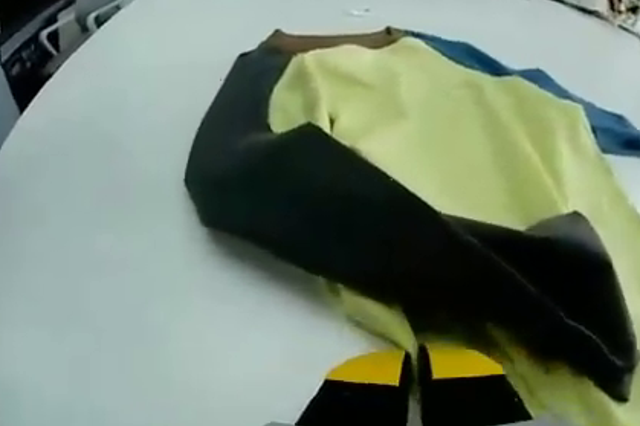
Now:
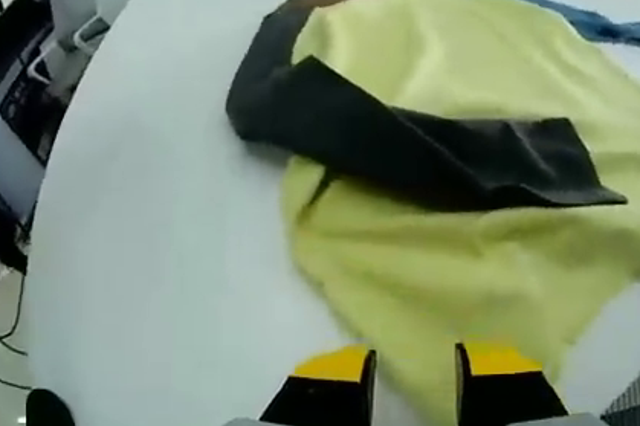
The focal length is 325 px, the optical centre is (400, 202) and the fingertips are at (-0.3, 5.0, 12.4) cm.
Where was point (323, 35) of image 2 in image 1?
[301, 88]
